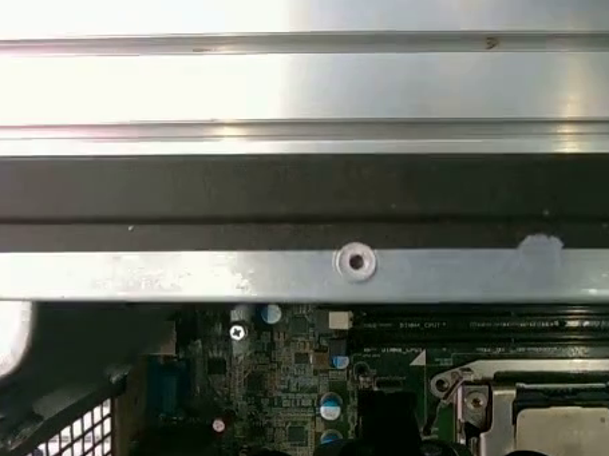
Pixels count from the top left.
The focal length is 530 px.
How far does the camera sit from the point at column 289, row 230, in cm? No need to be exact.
7 cm
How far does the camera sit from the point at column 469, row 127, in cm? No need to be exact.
24 cm
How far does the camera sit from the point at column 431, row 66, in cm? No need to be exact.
24 cm
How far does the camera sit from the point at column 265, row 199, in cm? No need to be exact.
7 cm
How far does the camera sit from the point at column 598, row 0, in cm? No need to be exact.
23 cm
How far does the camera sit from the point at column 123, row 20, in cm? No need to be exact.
25 cm
